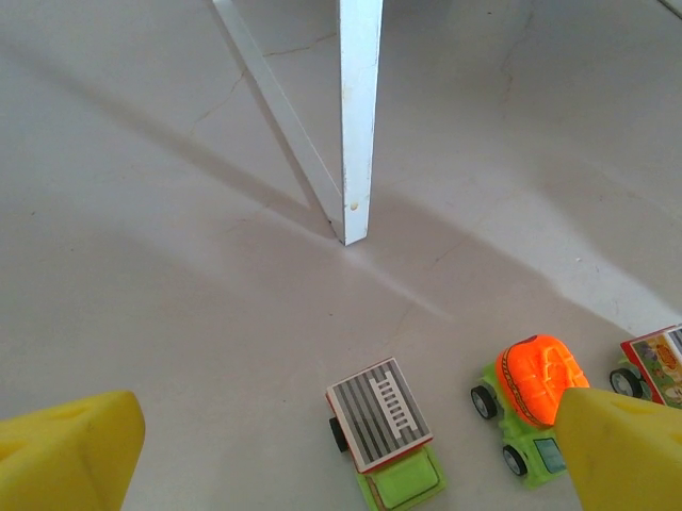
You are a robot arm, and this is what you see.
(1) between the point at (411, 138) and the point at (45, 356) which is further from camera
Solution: The point at (411, 138).
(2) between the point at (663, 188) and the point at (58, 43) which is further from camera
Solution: The point at (58, 43).
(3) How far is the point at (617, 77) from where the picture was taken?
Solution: 257 mm.
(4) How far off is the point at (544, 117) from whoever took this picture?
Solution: 241 mm.
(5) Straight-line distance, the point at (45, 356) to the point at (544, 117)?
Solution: 281 mm.
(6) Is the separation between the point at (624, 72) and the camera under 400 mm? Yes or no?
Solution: Yes.
